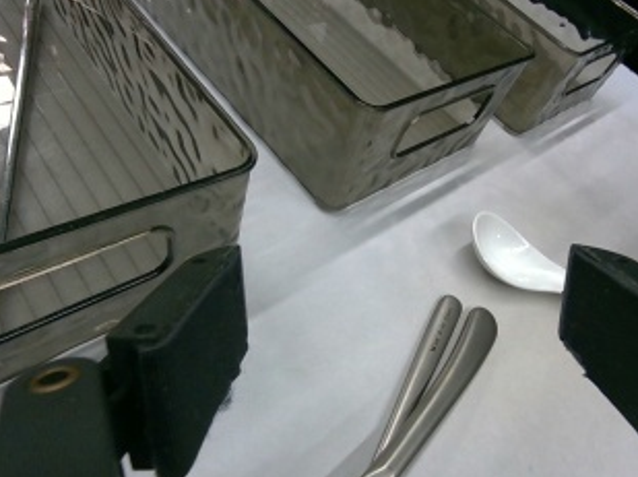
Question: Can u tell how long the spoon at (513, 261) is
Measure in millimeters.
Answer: around 63 millimeters

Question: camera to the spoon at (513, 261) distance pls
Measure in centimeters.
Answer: around 27 centimeters

